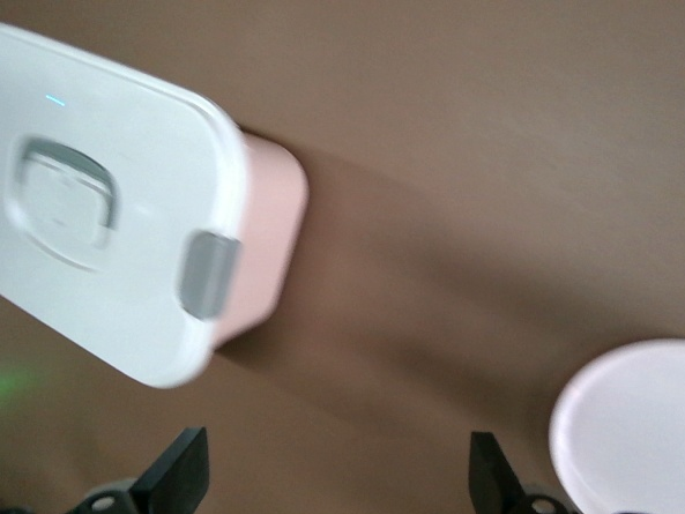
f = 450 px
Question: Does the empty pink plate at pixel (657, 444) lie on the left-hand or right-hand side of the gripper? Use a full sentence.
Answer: In this image, the empty pink plate at pixel (657, 444) sits on the gripper's right.

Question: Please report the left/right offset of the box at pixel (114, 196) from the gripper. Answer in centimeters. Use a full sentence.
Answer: The side-to-side move that centers the gripper on the box at pixel (114, 196) is 19.0 cm left.

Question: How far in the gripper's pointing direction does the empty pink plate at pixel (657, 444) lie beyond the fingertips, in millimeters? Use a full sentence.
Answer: The fingertips would draw even with the empty pink plate at pixel (657, 444) after a forward move of 191 mm.

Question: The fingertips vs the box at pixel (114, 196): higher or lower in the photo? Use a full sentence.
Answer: The fingertips are lower in the photo.

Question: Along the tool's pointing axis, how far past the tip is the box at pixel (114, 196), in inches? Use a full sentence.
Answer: In the gripper's forward direction, the gap from the tips to the box at pixel (114, 196) measures 7.9 in.

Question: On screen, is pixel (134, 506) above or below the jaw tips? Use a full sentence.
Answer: In the image, pixel (134, 506) is below the jaw tips.

